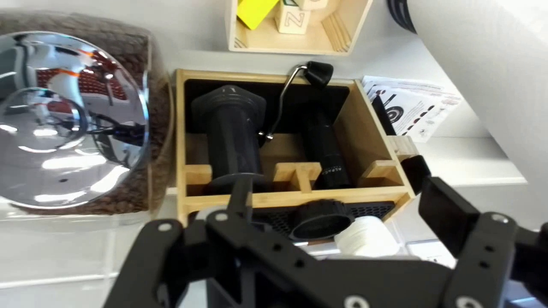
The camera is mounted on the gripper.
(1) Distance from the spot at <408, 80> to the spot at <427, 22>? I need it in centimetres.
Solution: Somewhere around 17.6 centimetres.
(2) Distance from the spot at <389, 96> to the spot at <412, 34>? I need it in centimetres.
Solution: Somewhere around 9.4 centimetres.
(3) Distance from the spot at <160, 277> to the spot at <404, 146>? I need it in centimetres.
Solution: Somewhere around 38.6 centimetres.
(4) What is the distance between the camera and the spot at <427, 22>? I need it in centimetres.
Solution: 29.9 centimetres from the camera.
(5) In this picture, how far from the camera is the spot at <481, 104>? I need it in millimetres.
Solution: Around 258 millimetres.
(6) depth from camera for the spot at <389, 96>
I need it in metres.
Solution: 0.471 metres or so.
